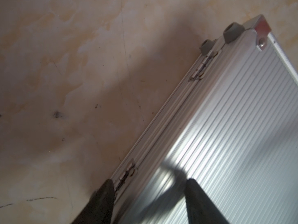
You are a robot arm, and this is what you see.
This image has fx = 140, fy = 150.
As far as I can tell, the hinges seen at (201, 71) are 11.5 cm from the camera.
Relative to the camera, pixel (241, 137) sits at a depth of 10.2 cm.
The scene depth at pixel (291, 170) is 12.4 cm.
The range from the camera to pixel (114, 176) is 12.8 cm.
The z-distance from the camera to pixel (233, 40) is 10.6 cm.
